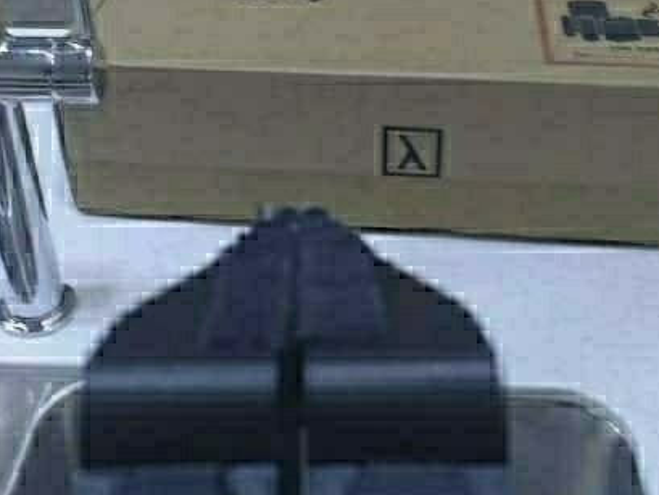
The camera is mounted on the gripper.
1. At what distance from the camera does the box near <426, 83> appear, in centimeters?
The box near <426, 83> sits about 68.0cm away.
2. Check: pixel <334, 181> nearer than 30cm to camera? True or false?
False.
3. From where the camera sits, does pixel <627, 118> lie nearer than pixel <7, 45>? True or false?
False.
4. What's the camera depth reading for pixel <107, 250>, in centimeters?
About 74.2cm.
